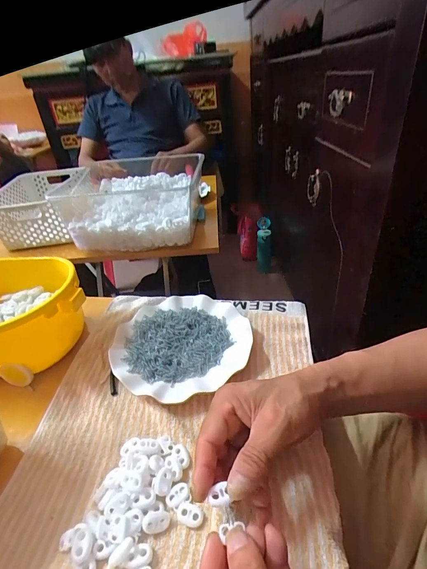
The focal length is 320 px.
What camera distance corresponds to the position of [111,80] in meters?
1.201

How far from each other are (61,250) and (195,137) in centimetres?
89.8

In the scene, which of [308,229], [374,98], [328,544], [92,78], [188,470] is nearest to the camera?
[328,544]

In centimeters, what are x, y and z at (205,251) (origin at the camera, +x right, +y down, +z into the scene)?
(-1.9, -7.4, 71.3)

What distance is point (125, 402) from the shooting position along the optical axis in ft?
1.232

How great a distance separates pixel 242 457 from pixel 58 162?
1.904 metres

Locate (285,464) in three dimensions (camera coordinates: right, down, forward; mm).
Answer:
(66, 166, 293)

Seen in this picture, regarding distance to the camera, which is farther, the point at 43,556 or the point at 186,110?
the point at 186,110

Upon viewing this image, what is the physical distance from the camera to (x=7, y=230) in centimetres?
72.4

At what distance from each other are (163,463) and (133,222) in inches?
19.18

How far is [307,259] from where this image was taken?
1.765m

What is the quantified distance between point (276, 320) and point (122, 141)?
48.25 inches

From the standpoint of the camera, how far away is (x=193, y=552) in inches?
9.95

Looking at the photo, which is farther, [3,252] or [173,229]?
[3,252]

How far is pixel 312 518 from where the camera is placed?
10.35 inches

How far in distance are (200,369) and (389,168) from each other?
0.693 m

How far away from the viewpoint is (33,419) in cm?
44.4

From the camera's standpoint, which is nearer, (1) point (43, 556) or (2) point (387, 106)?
(1) point (43, 556)

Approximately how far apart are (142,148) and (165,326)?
1164mm

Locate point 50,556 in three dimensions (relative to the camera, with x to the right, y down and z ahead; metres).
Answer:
(-0.132, 0.220, 0.257)

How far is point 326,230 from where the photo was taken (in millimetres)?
1634

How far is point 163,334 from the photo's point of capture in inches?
17.35

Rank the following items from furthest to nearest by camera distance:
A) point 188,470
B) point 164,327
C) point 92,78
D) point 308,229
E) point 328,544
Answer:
1. point 308,229
2. point 92,78
3. point 164,327
4. point 188,470
5. point 328,544
